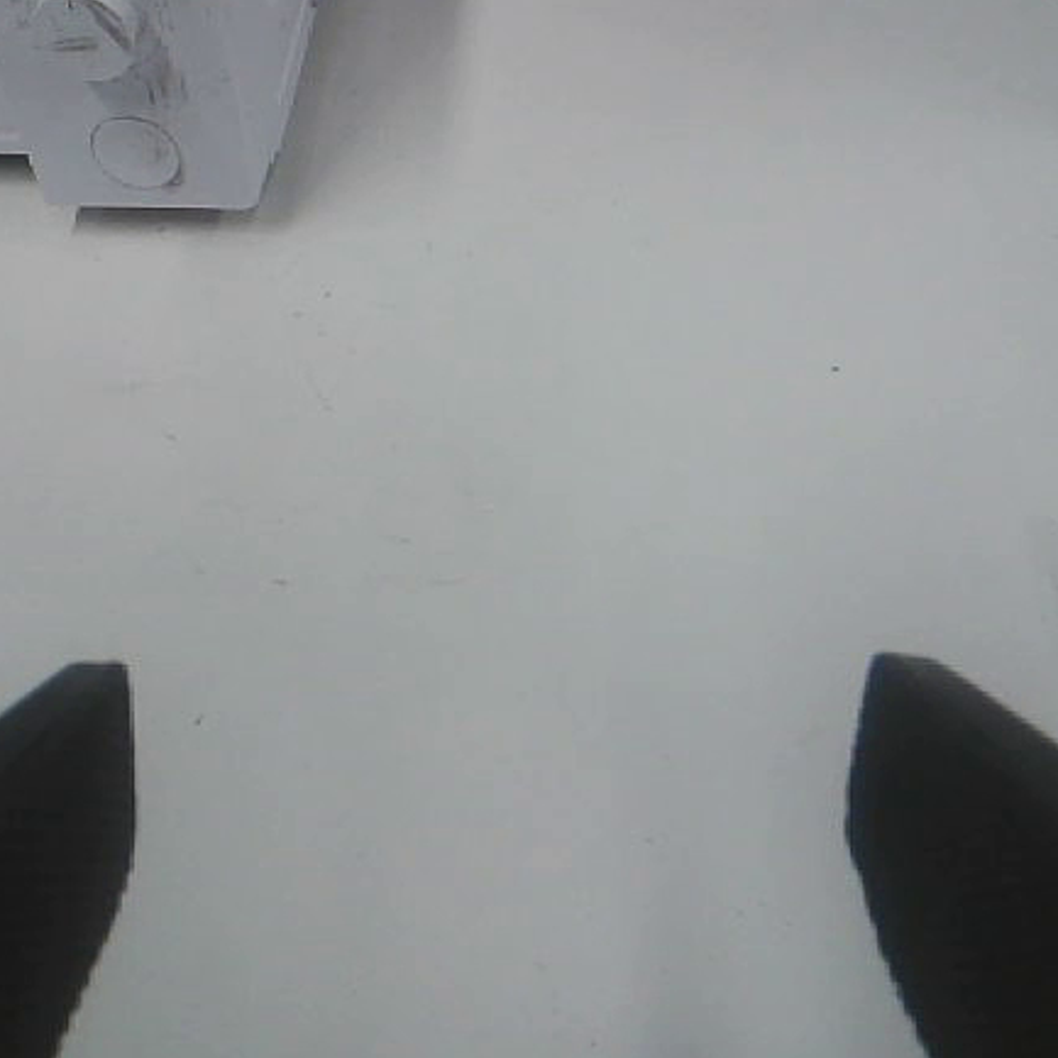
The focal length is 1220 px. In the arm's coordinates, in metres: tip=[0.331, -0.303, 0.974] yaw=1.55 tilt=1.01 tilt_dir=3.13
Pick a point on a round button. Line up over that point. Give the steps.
Round button: pixel (133, 147)
Where the gripper would land: below the image
Gap right in the image: about -0.142 m
Gap up in the image: about 0.347 m
Image right, in the arm's axes = (cos(yaw), sin(yaw)) = (cos(1.55), sin(1.55)) = (0.021, 1.000)
Image up, in the arm's axes = (-sin(yaw), cos(yaw)) = (-1.000, 0.021)
Move = gap right * image right + gap up * image up = -0.142 * (0.021, 1.000) + 0.347 * (-1.000, 0.021) = (-0.350, -0.135) m
Goal = tip + move = (0.331, -0.303) + (-0.350, -0.135) = (-0.019, -0.438) m
Length of the move = sqrt((-0.350)^2 + (-0.135)^2) = 0.375 m
Lined up already (within 0.02 m)? 0.375 >= 0.02, so no
